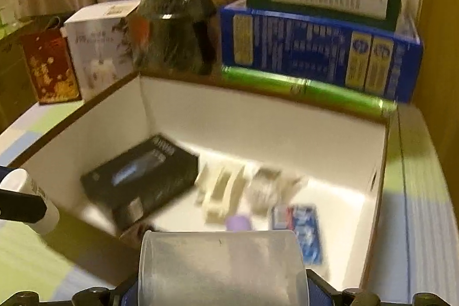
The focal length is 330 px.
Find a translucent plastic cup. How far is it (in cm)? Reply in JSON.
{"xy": [210, 283], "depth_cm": 12.1}
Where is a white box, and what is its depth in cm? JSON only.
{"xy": [98, 36], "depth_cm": 48.5}
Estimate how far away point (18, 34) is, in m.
1.03
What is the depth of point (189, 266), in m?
0.12
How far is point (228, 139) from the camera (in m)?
0.44
